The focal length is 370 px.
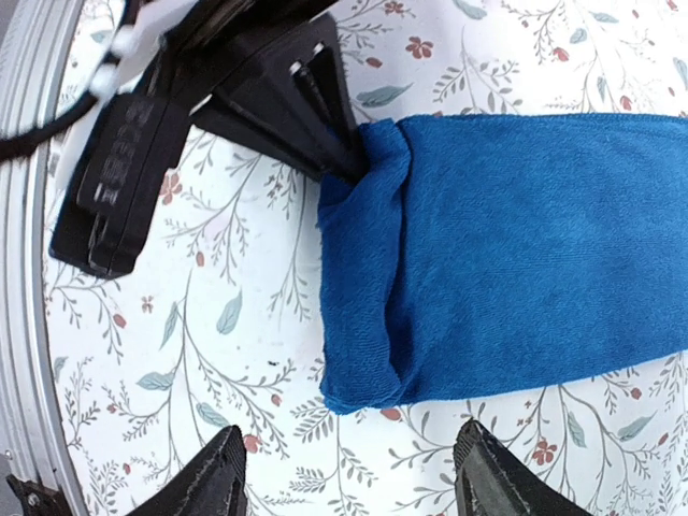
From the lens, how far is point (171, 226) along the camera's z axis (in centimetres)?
19.5

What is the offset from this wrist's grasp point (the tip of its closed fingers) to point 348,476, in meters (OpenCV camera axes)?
(0.000, 0.068, 0.081)

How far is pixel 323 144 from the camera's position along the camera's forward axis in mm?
143

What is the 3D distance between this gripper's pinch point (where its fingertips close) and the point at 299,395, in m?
0.093

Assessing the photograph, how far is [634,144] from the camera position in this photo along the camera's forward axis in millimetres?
164

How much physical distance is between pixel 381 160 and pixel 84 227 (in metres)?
0.127

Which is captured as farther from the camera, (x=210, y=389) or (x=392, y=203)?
(x=210, y=389)

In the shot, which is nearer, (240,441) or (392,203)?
(240,441)

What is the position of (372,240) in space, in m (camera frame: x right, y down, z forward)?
(0.011, -0.006, 0.155)

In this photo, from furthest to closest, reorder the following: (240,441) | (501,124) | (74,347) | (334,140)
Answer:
(74,347)
(501,124)
(334,140)
(240,441)

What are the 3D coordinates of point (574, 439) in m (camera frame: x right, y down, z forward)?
(0.131, 0.105, 0.163)

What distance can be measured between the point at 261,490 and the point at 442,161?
20.6 centimetres

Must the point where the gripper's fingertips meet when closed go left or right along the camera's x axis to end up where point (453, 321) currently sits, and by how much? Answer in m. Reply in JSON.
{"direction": "right", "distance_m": 0.050}

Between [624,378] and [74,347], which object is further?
[74,347]

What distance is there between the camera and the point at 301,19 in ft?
0.391

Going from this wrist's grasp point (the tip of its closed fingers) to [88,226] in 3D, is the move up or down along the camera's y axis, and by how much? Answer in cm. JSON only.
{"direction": "up", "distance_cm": 5.9}

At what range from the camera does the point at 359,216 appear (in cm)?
15.6

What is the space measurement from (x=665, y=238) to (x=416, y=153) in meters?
0.158

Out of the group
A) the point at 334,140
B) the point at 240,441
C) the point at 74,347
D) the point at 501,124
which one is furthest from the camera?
the point at 74,347

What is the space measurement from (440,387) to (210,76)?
16.7 cm

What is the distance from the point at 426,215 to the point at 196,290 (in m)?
0.128

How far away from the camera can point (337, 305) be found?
15.3 cm

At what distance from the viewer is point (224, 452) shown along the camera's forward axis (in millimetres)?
78

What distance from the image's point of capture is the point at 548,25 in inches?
7.18

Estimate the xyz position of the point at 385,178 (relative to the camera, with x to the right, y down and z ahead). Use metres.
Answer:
(0.018, -0.034, 0.159)

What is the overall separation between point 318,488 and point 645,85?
1.082ft

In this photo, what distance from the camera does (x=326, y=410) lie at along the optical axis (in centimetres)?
17.9
